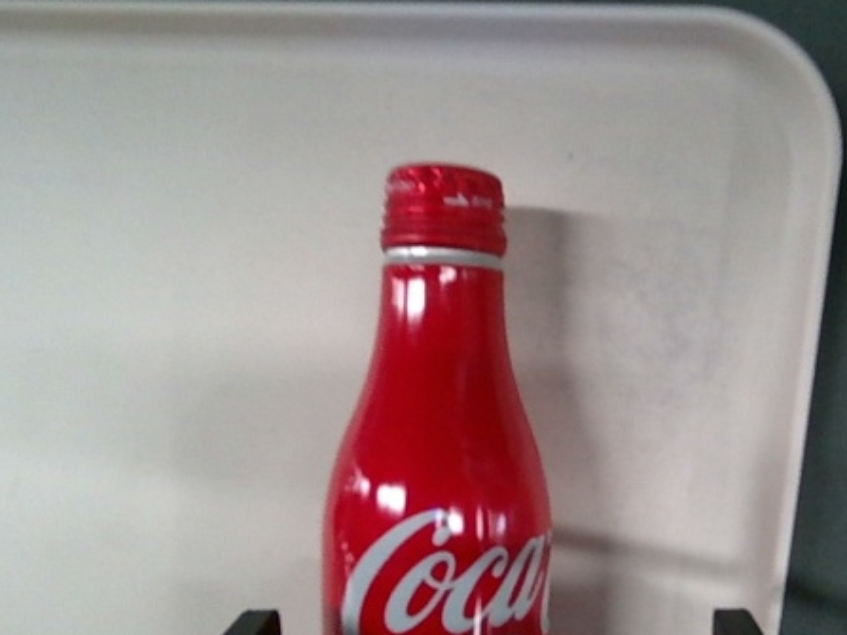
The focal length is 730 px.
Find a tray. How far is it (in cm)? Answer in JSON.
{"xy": [154, 177], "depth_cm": 22.2}
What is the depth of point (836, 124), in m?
0.178
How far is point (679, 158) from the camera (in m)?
0.192
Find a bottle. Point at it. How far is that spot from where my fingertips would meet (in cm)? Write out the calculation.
Where the fingertips would meet: at (489, 623), depth: about 15.5 cm
Bottle: at (436, 514), depth: about 14.2 cm
Ahead = object depth - fingertip depth = 14.2 - 15.5 = -1.3 cm
Right of the fingertips: about -0.9 cm
Down from the fingertips: about -2.6 cm
Total distance = sqrt(ahead^2 + right^2 + down^2) = sqrt((-1.3)^2 + (-0.9)^2 + (-2.6)^2) = 3.0 cm
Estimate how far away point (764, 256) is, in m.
0.189
